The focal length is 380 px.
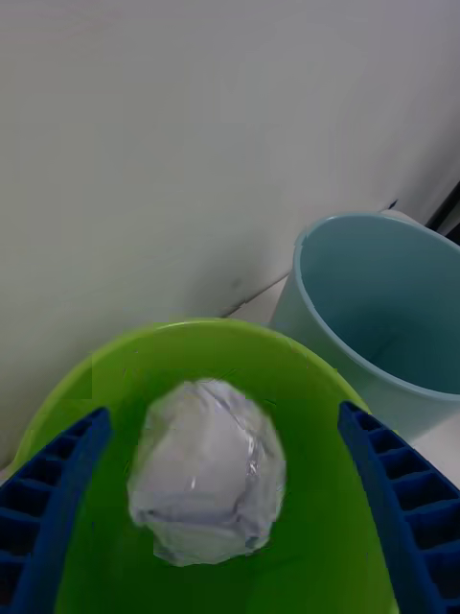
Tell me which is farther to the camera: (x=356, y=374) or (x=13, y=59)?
(x=356, y=374)

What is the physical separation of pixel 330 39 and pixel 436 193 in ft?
2.80

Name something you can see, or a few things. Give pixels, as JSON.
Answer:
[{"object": "wad", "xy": [208, 471]}]

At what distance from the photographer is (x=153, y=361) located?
207mm

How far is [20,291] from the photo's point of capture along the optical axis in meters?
0.25

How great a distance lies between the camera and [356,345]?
0.40 metres

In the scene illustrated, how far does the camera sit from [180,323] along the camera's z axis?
0.647 feet

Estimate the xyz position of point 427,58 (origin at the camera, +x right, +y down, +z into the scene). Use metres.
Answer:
(0.239, -0.301, 0.448)

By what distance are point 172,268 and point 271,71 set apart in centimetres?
17.9

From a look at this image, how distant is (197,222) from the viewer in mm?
334

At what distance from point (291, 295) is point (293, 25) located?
19.5 cm

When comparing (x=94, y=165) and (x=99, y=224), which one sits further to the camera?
(x=99, y=224)

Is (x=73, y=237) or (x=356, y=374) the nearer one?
(x=356, y=374)

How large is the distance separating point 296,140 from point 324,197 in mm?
145

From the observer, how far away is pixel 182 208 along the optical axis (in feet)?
1.01

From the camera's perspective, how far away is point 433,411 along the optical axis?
0.21 m

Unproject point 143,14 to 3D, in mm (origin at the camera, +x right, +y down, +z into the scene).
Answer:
(-44, -150, 190)

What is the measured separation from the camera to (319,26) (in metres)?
0.28
